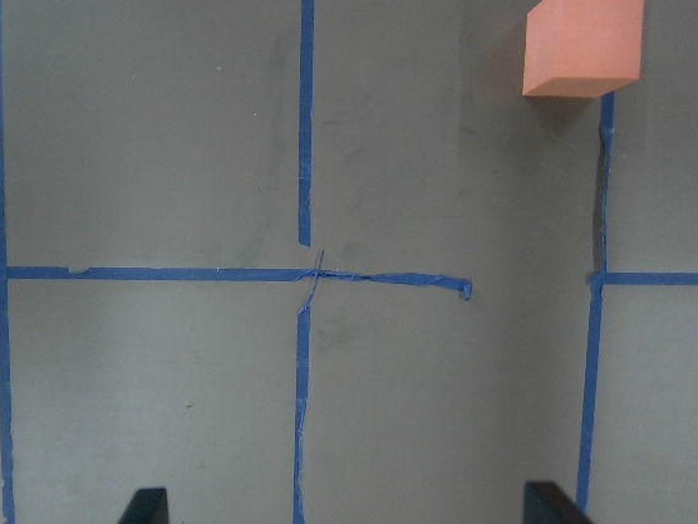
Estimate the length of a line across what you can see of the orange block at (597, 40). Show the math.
Real span ≈ 7.9 cm
Edges: (526, 37), (640, 42)
Span in the image = √((640 - 526)² + (42 - 37)²) = 114 px
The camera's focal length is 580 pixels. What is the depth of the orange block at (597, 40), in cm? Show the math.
Distance from the camera = focal length × real span / span in the image = 580 × 7.9 / 114 = 40.2 cm
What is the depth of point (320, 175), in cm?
46.3
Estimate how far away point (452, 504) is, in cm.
49.2
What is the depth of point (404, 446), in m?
0.49
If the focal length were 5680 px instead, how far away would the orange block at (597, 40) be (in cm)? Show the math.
Distance from the camera = focal length × real span / span in the image = 5680 × 7.9 / 114 = 393.6 cm
